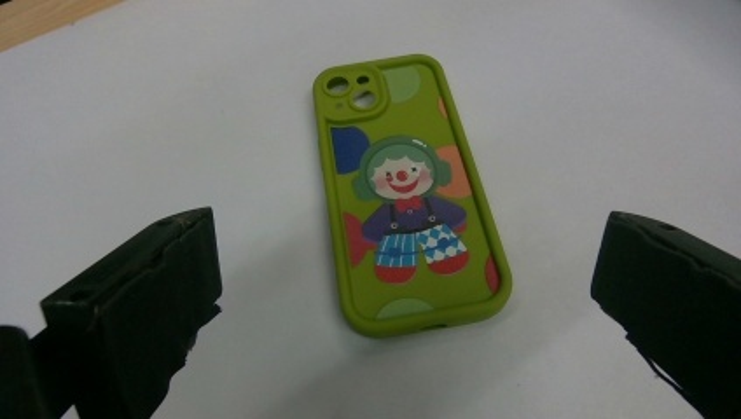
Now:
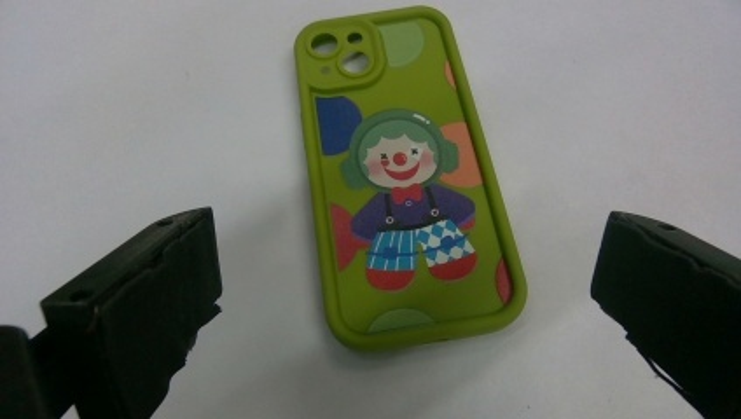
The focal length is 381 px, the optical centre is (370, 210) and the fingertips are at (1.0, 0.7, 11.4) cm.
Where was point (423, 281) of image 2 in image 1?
[423, 275]
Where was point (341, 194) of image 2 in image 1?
[353, 205]
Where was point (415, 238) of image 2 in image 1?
[416, 240]
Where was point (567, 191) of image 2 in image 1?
[546, 201]
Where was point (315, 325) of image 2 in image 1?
[330, 317]
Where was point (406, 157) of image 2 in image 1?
[407, 174]
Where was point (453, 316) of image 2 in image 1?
[449, 304]
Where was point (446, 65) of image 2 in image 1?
[439, 100]
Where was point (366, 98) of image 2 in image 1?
[373, 127]
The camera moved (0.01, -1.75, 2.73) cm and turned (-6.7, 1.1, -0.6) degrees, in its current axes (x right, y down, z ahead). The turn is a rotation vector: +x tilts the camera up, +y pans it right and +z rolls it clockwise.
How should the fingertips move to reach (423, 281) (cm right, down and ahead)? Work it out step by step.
Same point in image 1: (423, 275)
Lens distortion: small
Corrected for the turn = (423, 275) rotated by (6.7, -1.1, 0.6) degrees = (414, 230)
Disparity in y = 230 - 281 = -51 px
Pixels from centre = 230 - 210 = 20 px
Depth = (focal length * move down - pixels from centre * move ahead) / disparity = (381 * (-1.75) - 20 * 2.73) / (-51) = (-666.75 - 54.6) / (-51) = -721.35 / (-51) = 14.1 cm
Right of the camera = (x - centre x) * depth / focal length = (423 - 370) * 14.1 / 381 = 2.0 cm
Down from the camera = (y - centre y) * depth / focal length = (281 - 210) * 14.1 / 381 = 2.6 cm
Offset = (right, down, depth) - fingertips = (2.0, 2.6, 14.1) - (1.0, 0.7, 11.4) = (1.0, 1.9, 2.7) cm
Would closing now pinch that exact spot? no
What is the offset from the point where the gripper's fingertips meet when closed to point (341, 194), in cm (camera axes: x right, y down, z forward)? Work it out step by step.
Same point in image 1: (353, 205)
Lens distortion: small
Corrected for the turn = (353, 205) rotated by (6.7, -1.1, 0.6) degrees = (346, 160)
Disparity in y = 160 - 194 = -34 px
Pixels from centre = 160 - 210 = -50 px
Depth = (focal length * move down - pixels from centre * move ahead) / disparity = (381 * (-1.75) - (-50) * 2.73) / (-34) = (-666.75 - (-136.5)) / (-34) = -530.25 / (-34) = 15.6 cm
Right of the camera = (x - centre x) * depth / focal length = (341 - 370) * 15.6 / 381 = -1.2 cm
Down from the camera = (y - centre y) * depth / focal length = (194 - 210) * 15.6 / 381 = -0.7 cm
Offset = (right, down, depth) - fingertips = (-1.2, -0.7, 15.6) - (1.0, 0.7, 11.4) = (-2.2, -1.4, 4.2) cm
Would closing now pinch that exact spot? no
